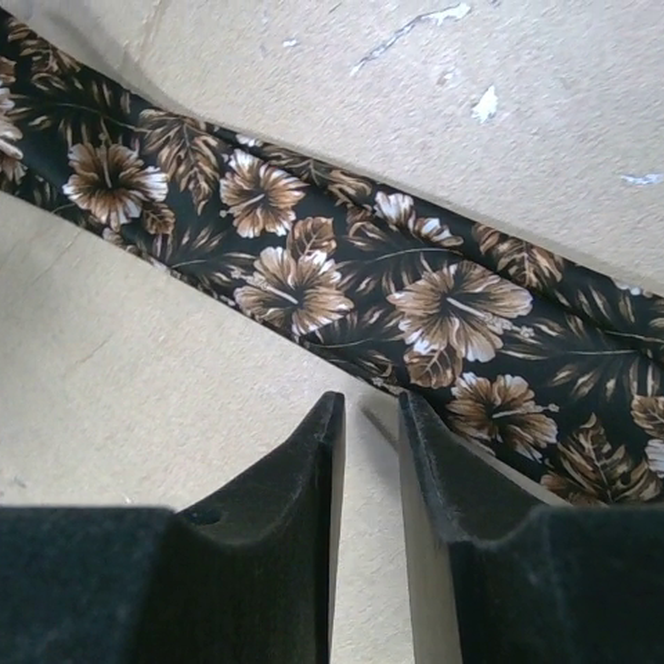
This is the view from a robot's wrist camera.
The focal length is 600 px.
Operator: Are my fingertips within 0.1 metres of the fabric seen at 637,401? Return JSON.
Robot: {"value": true}
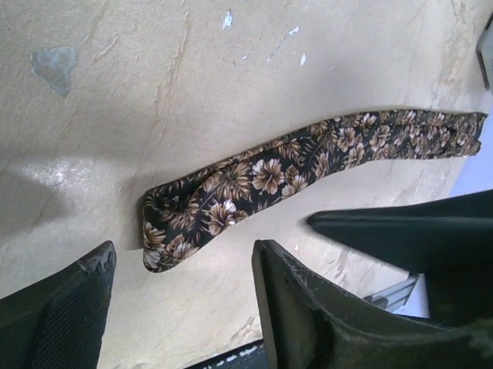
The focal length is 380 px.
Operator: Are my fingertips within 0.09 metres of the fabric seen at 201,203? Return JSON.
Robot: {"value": true}
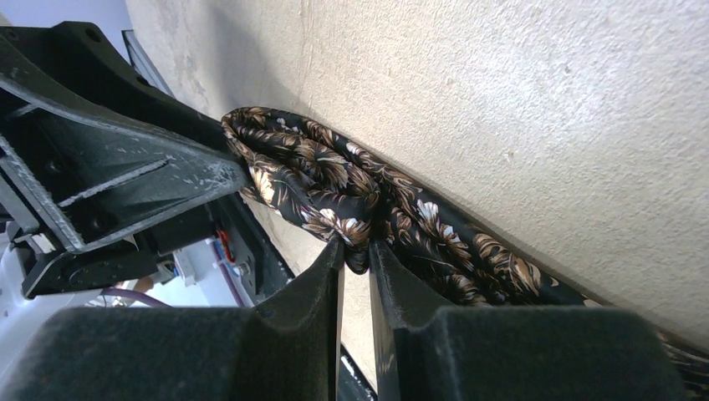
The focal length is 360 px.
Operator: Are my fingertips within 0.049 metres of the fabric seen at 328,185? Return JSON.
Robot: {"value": true}
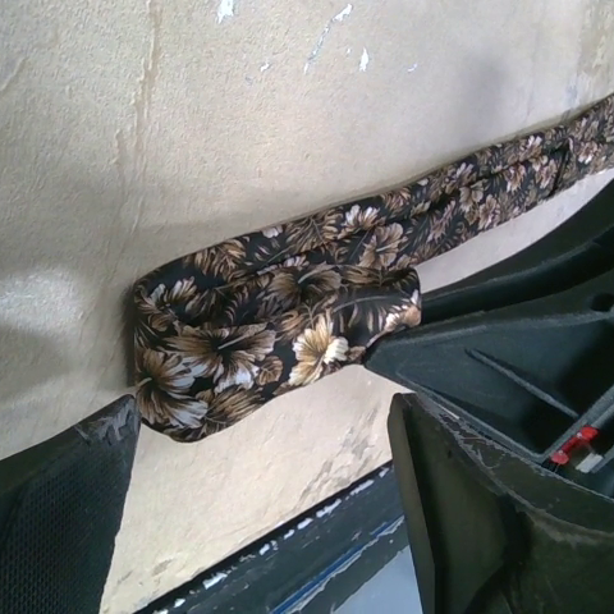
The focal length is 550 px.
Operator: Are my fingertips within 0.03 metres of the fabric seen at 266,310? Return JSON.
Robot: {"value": false}
